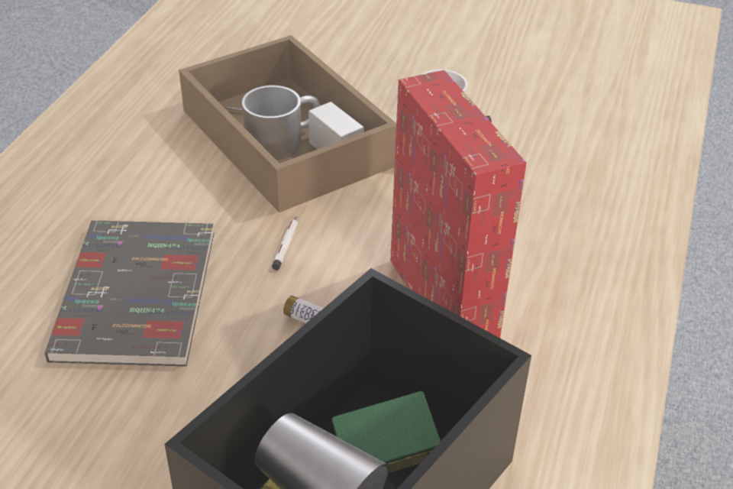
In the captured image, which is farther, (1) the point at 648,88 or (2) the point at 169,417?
(1) the point at 648,88

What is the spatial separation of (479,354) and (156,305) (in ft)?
1.433

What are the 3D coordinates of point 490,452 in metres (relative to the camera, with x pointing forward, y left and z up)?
(1.025, -0.125, -0.210)

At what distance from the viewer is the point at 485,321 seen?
3.900 ft

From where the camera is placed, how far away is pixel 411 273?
1.282 m

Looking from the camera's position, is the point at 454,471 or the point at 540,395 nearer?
the point at 454,471

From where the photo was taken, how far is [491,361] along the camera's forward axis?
1.025 meters

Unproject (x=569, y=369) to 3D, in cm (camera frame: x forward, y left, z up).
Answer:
(121.0, -24.2, -14.9)

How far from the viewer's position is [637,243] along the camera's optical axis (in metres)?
1.385

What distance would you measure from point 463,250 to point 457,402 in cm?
16.5

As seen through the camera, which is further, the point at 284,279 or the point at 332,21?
the point at 332,21

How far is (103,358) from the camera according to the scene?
1200mm

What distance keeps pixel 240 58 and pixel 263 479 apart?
29.85 inches

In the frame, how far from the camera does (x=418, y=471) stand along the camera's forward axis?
2.919 feet

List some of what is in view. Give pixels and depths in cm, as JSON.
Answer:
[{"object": "box", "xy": [453, 200], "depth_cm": 109.9}, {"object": "book", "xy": [133, 295], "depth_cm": 126.7}]

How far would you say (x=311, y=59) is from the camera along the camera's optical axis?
1.590 metres

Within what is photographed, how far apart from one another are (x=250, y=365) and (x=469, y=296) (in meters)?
0.274

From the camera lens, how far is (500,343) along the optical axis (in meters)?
1.007
